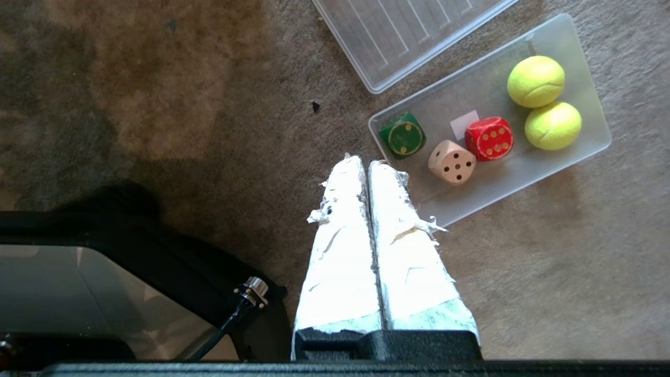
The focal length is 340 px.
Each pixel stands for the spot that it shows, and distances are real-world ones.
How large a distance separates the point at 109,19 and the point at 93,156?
204mm

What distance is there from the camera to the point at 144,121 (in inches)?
19.88

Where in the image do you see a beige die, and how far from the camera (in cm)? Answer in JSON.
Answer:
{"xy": [452, 162], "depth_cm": 45.5}

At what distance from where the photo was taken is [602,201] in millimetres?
529

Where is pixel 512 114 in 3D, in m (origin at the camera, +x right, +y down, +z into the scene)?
(0.254, -0.110, 0.486)

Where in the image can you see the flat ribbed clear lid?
(402,31)

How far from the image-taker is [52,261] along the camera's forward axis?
28.9 centimetres

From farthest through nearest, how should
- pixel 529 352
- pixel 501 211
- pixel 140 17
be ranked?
pixel 529 352, pixel 501 211, pixel 140 17

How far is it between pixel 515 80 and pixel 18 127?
725 mm

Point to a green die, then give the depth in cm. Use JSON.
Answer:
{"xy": [401, 135], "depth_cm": 44.5}

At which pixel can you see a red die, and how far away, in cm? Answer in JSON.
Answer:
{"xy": [489, 137], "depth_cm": 44.7}

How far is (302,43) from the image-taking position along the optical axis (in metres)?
0.47

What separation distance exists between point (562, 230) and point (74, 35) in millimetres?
793

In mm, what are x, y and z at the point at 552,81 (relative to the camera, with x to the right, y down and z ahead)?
(266, -135, 414)

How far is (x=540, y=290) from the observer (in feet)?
1.89

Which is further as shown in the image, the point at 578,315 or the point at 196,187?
the point at 578,315

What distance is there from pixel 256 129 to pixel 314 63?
12.9cm

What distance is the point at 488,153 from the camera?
452mm

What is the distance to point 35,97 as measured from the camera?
0.50m

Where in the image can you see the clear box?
(524, 178)

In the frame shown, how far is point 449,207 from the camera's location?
1.620 feet

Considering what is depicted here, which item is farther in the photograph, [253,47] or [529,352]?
[529,352]
